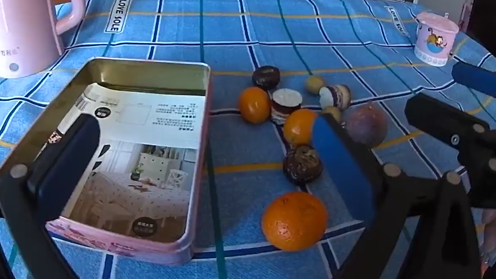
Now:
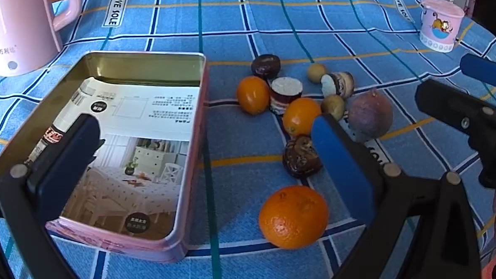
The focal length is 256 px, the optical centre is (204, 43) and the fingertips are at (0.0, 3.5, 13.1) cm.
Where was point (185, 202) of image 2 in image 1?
[194, 208]
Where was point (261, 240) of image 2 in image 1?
[263, 243]
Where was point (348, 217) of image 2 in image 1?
[345, 221]
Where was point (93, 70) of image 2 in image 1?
[96, 76]
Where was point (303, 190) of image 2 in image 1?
[304, 195]
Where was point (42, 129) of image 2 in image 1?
[46, 133]
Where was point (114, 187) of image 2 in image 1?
[120, 192]
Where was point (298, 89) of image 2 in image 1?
[298, 101]
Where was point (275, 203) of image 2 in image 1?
[278, 207]
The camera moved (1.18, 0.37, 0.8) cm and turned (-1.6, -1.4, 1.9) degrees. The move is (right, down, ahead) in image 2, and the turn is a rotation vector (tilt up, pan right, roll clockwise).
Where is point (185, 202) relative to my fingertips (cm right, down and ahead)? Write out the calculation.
Match in image 1: (194, 208)
Lens distortion: too large to triangulate
Depth by eye ≈ 12.9 cm
Right of the camera ≈ -1.1 cm
Down from the camera ≈ 9.4 cm
From the fingertips = (right, down, depth) − fingertips = (-1.1, 9.4, 12.9) − (0.0, 3.5, 13.1) = (-1.1, 5.9, -0.2) cm
Is that point where the fingertips would close? no
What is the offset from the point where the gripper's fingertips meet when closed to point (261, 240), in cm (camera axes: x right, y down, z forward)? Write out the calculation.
Match in image 1: (263, 243)
Lens distortion: too large to triangulate
Depth by eye ≈ 13.4 cm
Right of the camera ≈ 3.9 cm
Down from the camera ≈ 13.6 cm
From the fingertips = (right, down, depth) − fingertips = (3.9, 13.6, 13.4) − (0.0, 3.5, 13.1) = (3.9, 10.1, 0.3) cm
Is that point where the fingertips would close? no
